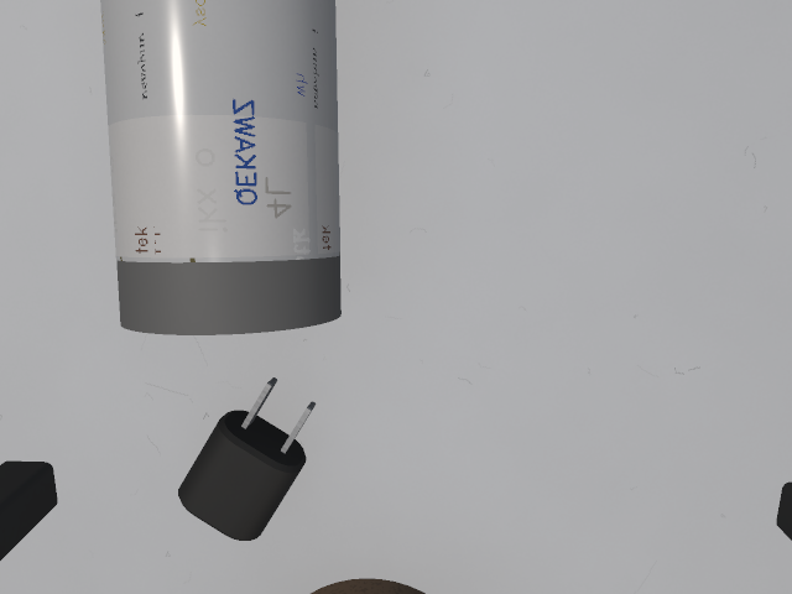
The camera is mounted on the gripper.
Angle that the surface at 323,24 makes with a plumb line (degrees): 16
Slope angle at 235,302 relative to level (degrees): 18
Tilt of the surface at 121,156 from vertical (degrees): 52
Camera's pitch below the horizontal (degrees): 82
